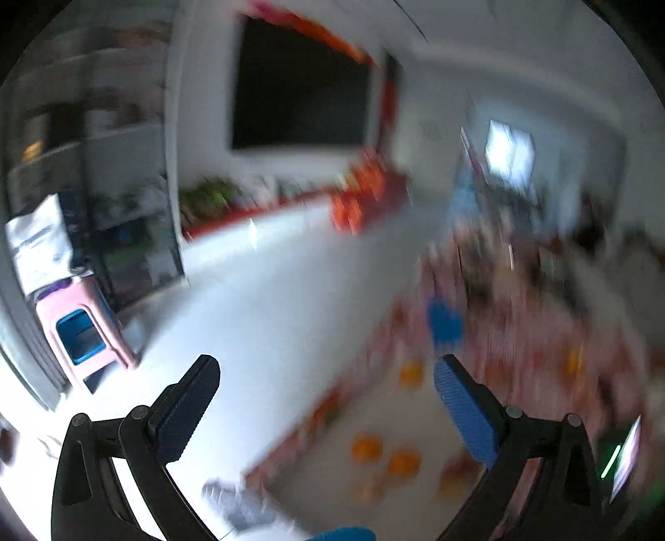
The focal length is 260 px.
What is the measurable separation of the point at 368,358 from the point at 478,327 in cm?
29.3

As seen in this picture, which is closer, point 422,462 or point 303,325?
point 422,462

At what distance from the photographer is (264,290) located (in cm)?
146.4

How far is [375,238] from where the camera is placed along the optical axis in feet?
7.618

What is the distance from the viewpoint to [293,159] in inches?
79.51

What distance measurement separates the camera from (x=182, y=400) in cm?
6.9

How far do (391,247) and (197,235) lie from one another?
1.593 metres

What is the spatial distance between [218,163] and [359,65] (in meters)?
2.021

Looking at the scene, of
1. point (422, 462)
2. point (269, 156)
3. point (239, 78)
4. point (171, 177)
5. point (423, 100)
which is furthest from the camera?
point (423, 100)

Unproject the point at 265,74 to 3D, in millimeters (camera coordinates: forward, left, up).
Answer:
(1338, 433, 1498)

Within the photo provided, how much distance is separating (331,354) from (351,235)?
140.3cm

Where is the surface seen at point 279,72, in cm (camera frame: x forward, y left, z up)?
(140.9, 35.2, 159.0)

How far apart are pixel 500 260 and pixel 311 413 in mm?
1054

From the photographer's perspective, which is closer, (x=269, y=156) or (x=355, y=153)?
(x=269, y=156)

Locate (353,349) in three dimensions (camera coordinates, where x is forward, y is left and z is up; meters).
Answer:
(1.185, -0.129, -0.313)

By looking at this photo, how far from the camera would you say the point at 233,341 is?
3.667ft

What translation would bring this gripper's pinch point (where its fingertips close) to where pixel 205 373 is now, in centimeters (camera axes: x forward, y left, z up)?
(-4.4, 4.6, 0.0)

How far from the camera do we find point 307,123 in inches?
75.96

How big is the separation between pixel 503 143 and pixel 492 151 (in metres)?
0.262

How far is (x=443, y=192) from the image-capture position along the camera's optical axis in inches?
162.74

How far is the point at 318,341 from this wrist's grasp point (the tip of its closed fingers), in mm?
1093

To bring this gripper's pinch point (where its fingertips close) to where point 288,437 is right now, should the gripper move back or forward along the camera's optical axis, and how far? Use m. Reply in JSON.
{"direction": "forward", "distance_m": 0.119}

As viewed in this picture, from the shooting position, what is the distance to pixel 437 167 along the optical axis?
4.001 m

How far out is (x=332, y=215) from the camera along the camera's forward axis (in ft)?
7.882

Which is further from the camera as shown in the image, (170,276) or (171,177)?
(170,276)

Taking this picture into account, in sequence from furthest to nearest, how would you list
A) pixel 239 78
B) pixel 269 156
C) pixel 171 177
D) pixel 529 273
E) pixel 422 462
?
1. pixel 269 156
2. pixel 239 78
3. pixel 171 177
4. pixel 529 273
5. pixel 422 462

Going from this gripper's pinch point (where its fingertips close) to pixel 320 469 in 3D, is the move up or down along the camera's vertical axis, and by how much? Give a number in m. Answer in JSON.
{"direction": "down", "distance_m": 0.179}
